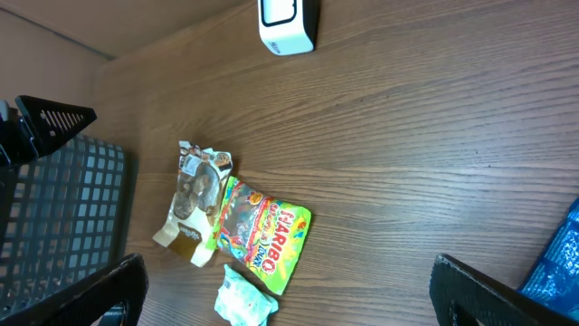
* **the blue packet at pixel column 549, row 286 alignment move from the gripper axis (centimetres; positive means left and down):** -25, 16
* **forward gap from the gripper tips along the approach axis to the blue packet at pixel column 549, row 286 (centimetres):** 14
